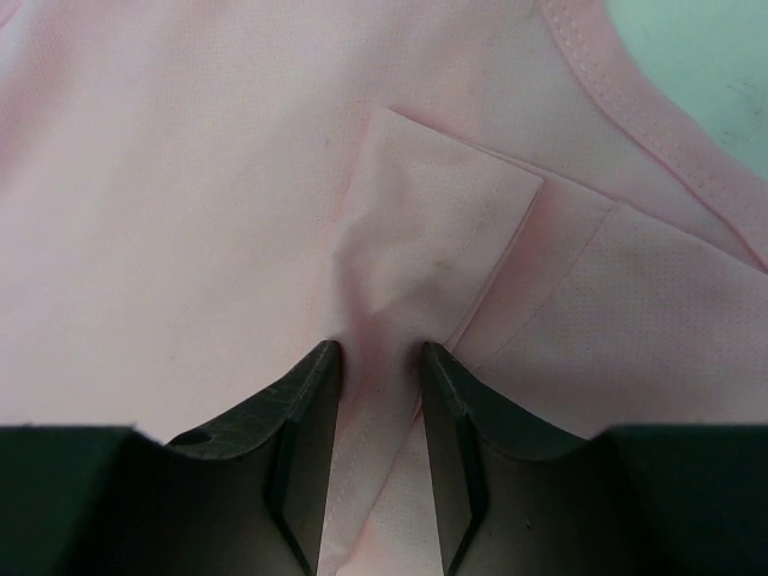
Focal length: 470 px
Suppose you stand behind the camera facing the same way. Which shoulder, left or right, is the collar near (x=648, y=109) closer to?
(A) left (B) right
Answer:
(B)
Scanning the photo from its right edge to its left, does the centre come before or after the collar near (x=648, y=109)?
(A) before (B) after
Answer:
(B)
